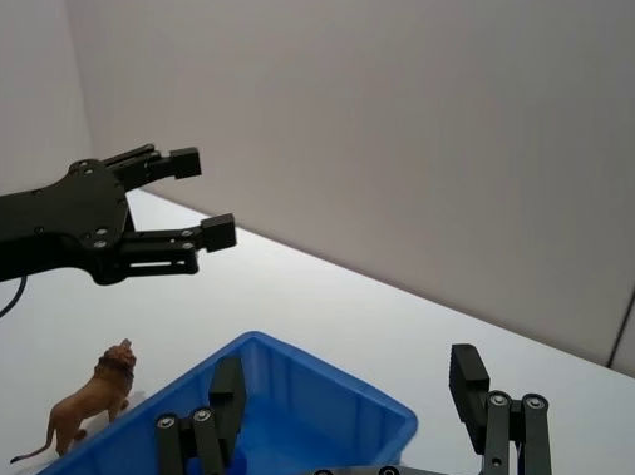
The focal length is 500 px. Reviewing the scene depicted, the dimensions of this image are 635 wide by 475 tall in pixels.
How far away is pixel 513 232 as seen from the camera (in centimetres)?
54.2

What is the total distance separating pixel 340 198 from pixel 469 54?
25.4 cm

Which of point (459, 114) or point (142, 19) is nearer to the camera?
point (459, 114)

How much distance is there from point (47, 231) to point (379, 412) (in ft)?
0.87

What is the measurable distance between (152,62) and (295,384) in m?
0.60

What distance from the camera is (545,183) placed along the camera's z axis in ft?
1.65

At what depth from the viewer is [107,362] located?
432 millimetres

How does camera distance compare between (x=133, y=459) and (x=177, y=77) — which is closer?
(x=133, y=459)

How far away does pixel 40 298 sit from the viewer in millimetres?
637

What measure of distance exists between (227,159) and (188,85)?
0.13 m

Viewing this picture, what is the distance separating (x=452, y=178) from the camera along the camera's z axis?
0.56 m

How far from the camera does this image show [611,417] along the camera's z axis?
18.03 inches

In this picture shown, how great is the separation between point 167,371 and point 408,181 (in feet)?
1.15

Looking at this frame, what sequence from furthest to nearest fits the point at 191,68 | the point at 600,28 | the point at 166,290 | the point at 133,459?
1. the point at 191,68
2. the point at 166,290
3. the point at 600,28
4. the point at 133,459

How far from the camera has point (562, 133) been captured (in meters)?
0.47

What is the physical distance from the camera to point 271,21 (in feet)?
2.09

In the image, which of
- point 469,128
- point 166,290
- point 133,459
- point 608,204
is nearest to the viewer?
point 133,459

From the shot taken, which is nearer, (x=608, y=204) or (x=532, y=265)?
(x=608, y=204)

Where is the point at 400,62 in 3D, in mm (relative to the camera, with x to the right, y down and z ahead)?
(94, -198, 552)

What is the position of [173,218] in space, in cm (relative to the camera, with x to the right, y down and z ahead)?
(-24.0, -3.2, 83.6)

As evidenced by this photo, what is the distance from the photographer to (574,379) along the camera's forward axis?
0.50 metres

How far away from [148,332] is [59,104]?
57.0 cm

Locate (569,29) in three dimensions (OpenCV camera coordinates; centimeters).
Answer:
(22.9, -18.9, 43.9)
